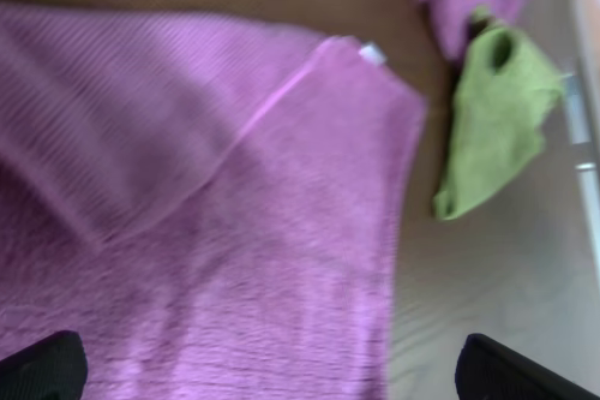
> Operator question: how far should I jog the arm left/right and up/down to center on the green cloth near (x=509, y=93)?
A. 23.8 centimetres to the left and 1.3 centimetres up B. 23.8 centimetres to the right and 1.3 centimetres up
B
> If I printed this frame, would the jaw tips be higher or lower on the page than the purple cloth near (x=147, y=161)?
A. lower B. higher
A
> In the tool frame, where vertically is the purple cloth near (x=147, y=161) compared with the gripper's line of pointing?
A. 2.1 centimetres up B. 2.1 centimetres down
A
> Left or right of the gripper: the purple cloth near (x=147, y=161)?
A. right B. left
B
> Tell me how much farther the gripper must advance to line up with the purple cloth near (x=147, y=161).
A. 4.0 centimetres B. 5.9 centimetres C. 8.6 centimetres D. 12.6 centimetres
C
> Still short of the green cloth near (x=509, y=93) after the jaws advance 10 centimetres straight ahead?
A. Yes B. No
A
